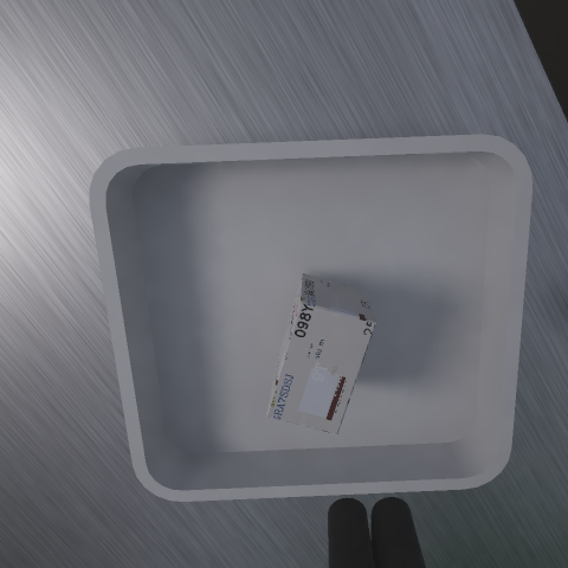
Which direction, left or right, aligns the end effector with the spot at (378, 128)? Looks like right.
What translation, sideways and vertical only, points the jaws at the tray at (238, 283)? Move 0.060 meters to the left and 0.026 meters up to align with the tray.
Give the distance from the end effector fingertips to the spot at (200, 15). About 0.242 meters straight-line.
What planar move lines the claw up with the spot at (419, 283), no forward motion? Shift 0.046 meters to the right and 0.026 meters up.
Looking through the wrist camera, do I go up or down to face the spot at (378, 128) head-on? Up, as the camera sees it.
